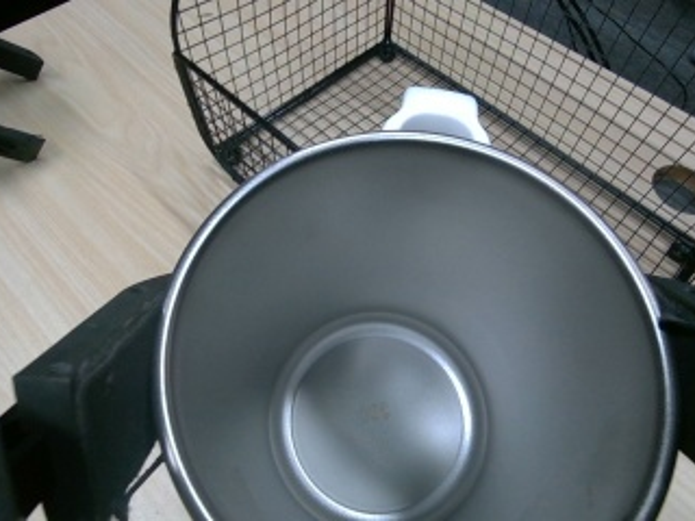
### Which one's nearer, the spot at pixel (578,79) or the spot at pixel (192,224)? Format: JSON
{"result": "spot at pixel (192,224)"}

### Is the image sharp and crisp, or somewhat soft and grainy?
somewhat soft and grainy

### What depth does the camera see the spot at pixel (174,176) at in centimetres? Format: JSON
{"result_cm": 37.1}

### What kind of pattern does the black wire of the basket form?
a grid

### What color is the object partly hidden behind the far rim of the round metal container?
white

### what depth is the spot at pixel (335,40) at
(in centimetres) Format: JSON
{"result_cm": 44.9}

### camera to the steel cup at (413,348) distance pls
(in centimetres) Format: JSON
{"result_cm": 10.7}

